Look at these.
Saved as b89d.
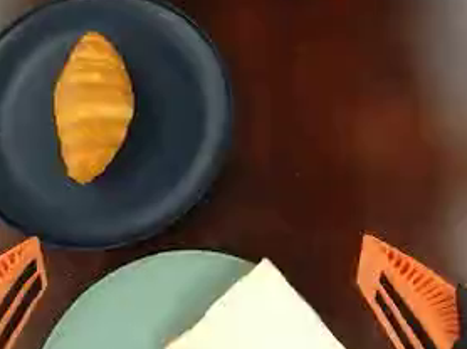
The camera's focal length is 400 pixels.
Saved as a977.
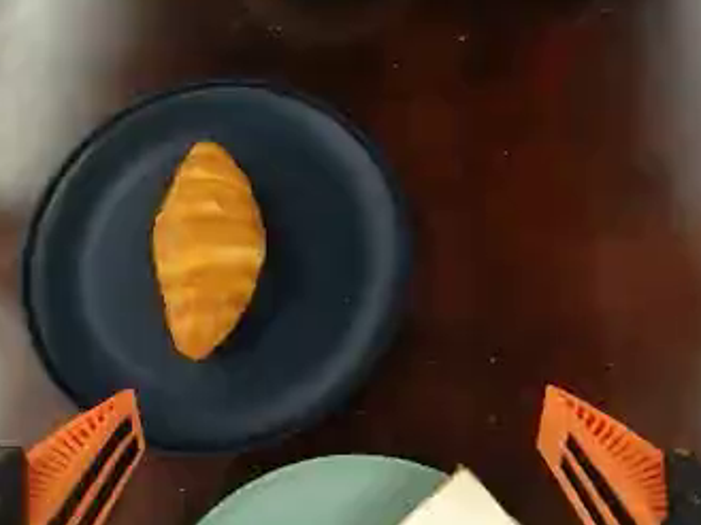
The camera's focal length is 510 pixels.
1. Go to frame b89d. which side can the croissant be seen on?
Left.
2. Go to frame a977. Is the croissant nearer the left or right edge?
Left.
